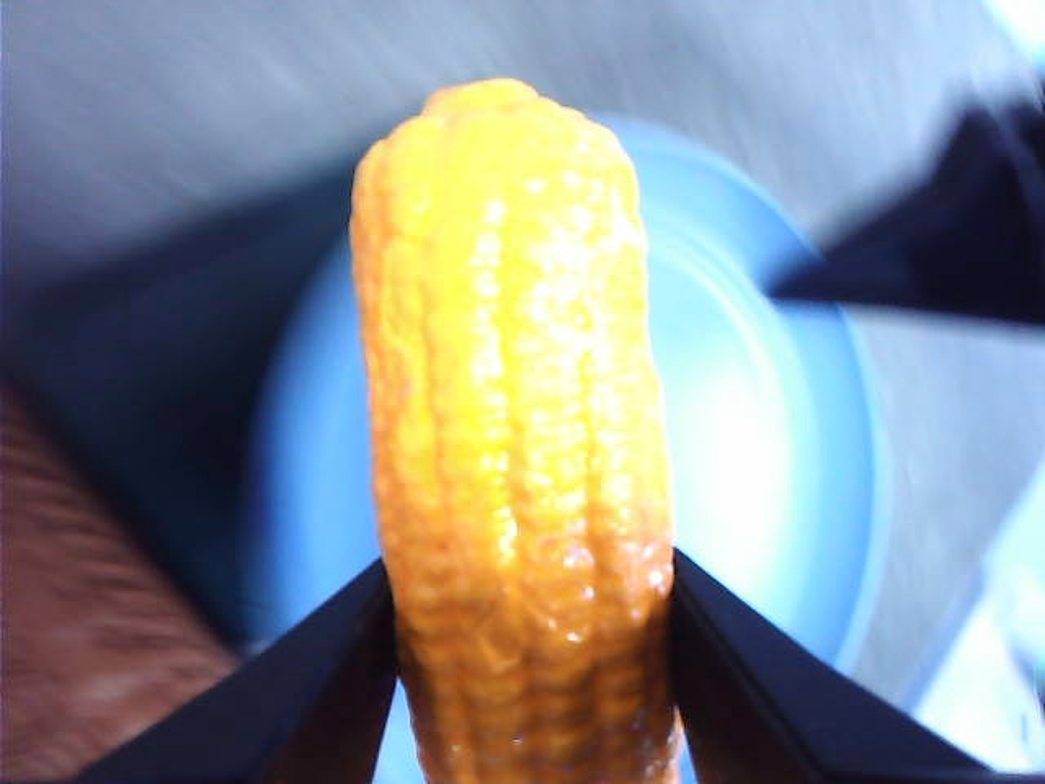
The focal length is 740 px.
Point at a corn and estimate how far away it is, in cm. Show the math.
Location: (498, 237)
Edge pixels: (374, 450), (661, 423)
Size in pixels = sqrt((661 - 374)**2 + (450 - 423)**2) = 288 px
True size ~ 4.0 cm
Distance from the camera = focal length * true size / size in pixels = 740 * 4.0 / 288 = 10.3 cm
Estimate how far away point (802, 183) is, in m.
0.491
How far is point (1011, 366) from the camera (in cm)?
51.9
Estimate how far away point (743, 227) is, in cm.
28.9
